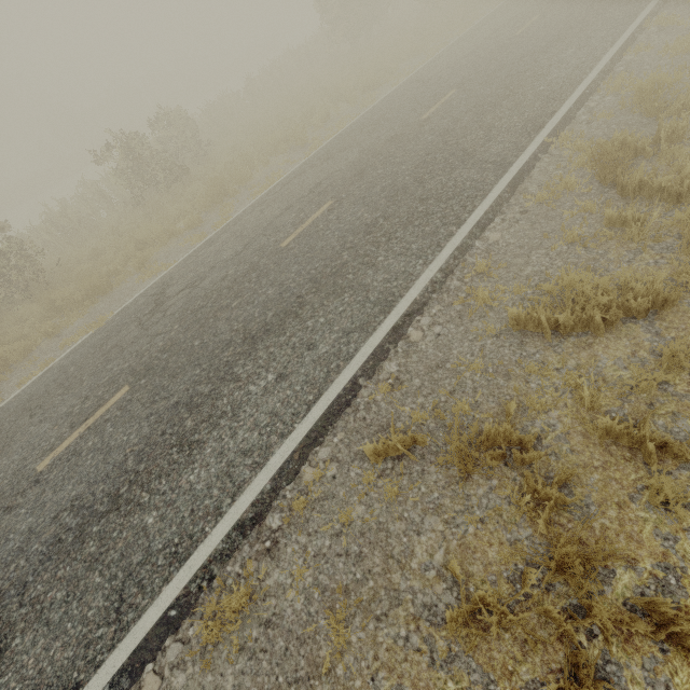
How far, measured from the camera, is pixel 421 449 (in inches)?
150

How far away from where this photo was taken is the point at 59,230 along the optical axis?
53.9ft

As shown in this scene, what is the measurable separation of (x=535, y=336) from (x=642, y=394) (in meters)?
1.17

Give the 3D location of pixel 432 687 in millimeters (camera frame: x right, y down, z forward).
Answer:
(657, 2558, 2578)

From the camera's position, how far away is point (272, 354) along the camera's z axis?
17.7 feet

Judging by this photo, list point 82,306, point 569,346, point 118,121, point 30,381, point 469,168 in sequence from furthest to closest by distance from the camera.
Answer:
point 118,121
point 82,306
point 30,381
point 469,168
point 569,346

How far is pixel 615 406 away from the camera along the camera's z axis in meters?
3.38

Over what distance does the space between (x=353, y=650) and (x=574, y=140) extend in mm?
8729

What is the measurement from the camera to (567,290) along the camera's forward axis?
156 inches

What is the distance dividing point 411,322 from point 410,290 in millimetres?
598

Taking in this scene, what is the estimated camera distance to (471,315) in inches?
188

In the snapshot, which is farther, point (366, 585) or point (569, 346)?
point (569, 346)

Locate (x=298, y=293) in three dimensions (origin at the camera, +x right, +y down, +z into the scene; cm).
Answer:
(-84, -92, 620)

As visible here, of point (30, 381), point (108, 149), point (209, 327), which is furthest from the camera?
point (108, 149)

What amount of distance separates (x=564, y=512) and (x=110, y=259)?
14.4 meters

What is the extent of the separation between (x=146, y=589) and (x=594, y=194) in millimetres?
8090

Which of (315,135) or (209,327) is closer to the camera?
(209,327)

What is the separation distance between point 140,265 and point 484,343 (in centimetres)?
1054

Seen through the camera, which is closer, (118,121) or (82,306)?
(82,306)

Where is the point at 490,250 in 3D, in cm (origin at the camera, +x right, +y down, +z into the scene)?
(230, -149, 546)

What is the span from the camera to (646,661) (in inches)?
91.6

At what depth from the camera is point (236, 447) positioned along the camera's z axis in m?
4.48

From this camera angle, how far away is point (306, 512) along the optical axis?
3789 mm
